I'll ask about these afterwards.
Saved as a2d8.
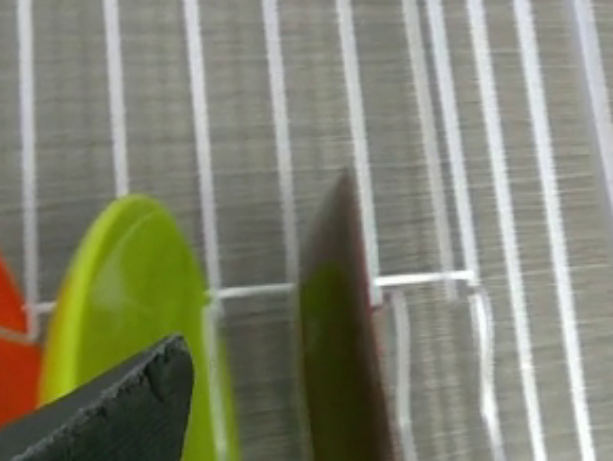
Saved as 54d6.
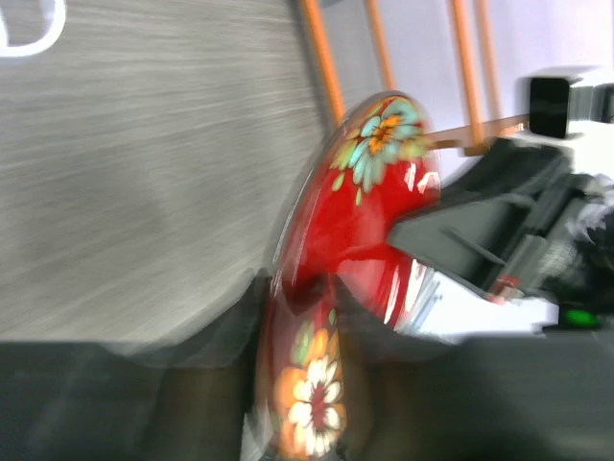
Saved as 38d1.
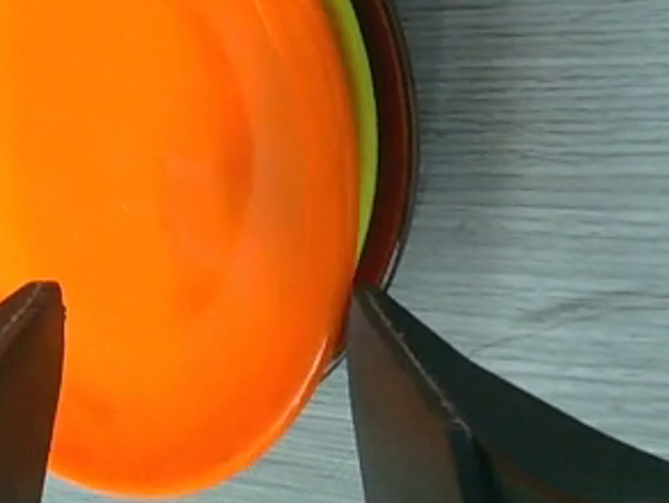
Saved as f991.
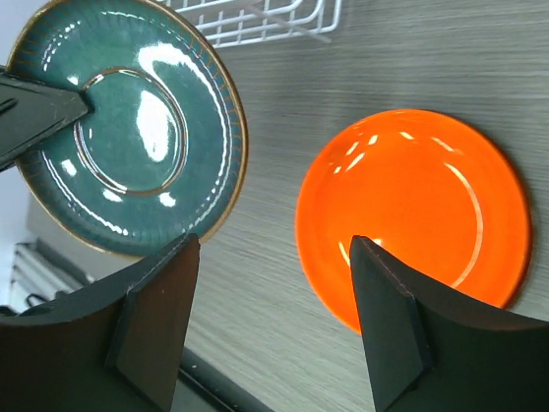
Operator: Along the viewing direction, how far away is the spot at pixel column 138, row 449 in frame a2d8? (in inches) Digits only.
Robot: 5.0
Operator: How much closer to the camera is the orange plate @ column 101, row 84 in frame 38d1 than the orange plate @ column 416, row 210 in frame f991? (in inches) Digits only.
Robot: 3.0
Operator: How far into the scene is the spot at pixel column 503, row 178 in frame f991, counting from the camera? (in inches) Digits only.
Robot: 8.1
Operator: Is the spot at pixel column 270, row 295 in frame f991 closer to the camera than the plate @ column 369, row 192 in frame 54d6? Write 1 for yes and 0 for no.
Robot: 0
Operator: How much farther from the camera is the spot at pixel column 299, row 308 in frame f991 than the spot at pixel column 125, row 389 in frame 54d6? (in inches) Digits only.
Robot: 11.7
